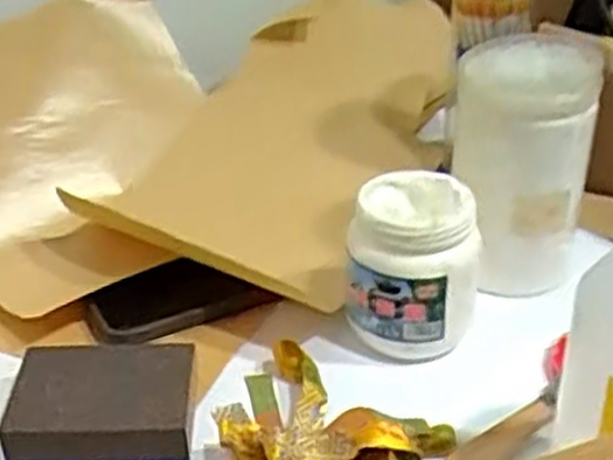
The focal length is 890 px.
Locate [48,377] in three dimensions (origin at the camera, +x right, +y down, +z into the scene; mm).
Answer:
(-144, 82, 495)

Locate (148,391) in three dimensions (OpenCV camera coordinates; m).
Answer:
(-0.083, 0.085, 0.469)

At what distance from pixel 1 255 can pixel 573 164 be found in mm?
364

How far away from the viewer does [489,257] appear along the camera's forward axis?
0.570 m

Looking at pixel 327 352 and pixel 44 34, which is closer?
pixel 327 352

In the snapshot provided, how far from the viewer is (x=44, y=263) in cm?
58.8

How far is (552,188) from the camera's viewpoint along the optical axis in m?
0.547

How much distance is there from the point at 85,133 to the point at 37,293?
0.415 ft

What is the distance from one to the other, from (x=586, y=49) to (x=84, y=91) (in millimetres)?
385

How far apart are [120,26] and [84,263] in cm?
20.3

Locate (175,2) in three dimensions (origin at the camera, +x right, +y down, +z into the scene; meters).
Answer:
(-0.124, -0.215, 0.842)

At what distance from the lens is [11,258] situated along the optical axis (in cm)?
57.8

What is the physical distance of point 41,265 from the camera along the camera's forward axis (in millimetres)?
584

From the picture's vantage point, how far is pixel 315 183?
30.39 inches

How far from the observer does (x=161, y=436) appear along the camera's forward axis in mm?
456

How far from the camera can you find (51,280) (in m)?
0.583

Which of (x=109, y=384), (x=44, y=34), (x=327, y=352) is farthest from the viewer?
(x=44, y=34)

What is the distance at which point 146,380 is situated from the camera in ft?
1.558

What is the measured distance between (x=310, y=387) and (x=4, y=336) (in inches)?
7.88

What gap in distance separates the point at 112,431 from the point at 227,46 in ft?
2.032

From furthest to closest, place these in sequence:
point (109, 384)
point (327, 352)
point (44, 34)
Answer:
1. point (44, 34)
2. point (327, 352)
3. point (109, 384)

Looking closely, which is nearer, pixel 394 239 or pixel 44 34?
pixel 394 239

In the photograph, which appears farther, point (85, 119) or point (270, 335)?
point (85, 119)
